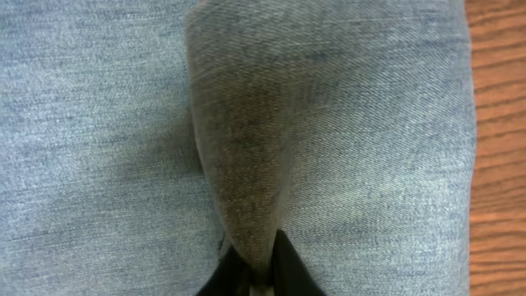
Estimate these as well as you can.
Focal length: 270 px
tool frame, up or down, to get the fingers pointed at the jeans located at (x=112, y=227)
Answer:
down
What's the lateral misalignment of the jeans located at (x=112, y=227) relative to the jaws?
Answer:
left by 7.4 centimeters
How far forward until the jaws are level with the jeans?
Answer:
around 3.1 centimeters
